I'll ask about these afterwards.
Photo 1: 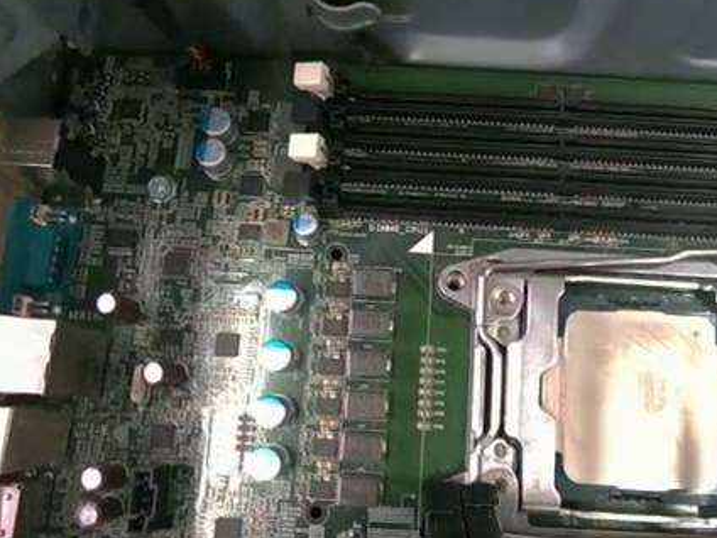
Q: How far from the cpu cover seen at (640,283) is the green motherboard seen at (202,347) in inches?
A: 4.6 inches.
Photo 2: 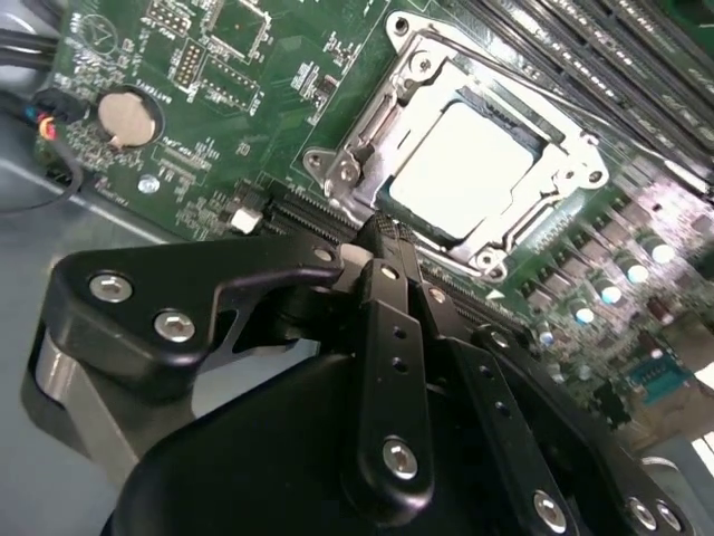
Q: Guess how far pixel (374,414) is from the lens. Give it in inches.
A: 2.7 inches.
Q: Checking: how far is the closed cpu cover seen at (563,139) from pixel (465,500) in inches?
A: 5.5 inches.
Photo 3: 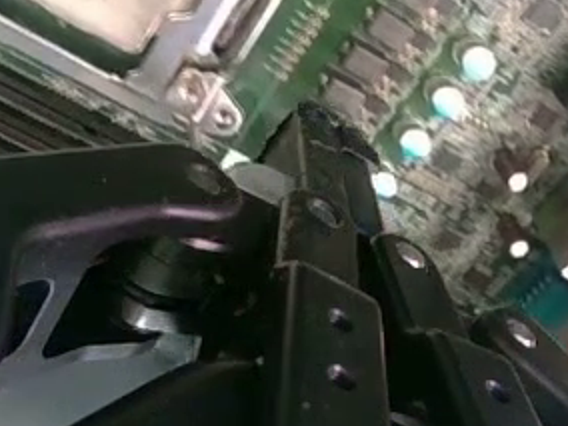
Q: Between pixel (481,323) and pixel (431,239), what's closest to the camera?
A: Pixel (481,323).
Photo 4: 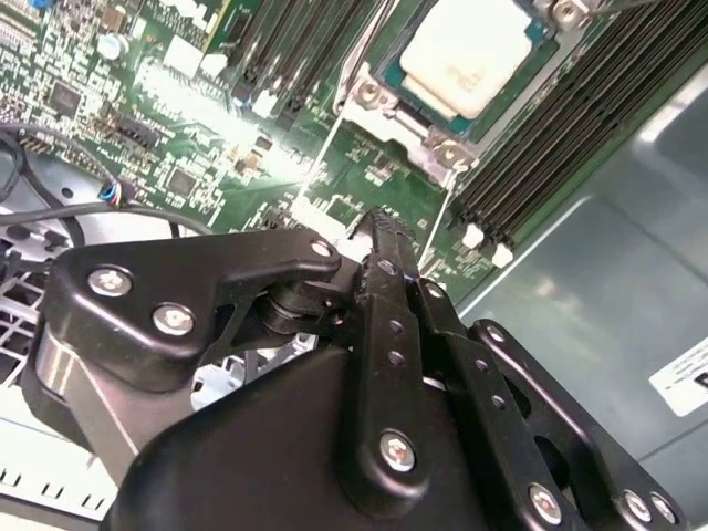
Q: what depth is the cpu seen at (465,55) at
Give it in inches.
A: 7.0 inches.
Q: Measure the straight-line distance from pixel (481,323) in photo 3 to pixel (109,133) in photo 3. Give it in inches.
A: 4.9 inches.
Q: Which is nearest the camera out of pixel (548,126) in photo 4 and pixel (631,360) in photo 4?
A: Pixel (631,360) in photo 4.
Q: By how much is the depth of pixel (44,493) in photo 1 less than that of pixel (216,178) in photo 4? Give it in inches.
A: 1.7 inches.
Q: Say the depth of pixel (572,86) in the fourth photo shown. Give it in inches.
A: 7.5 inches.
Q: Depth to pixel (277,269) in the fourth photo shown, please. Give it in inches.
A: 3.9 inches.
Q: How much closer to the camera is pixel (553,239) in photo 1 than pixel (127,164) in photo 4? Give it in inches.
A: 1.1 inches.
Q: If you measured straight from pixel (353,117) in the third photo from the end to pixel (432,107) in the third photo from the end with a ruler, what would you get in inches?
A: 1.1 inches.
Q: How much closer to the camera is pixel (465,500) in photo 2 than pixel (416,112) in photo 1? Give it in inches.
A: 4.6 inches.
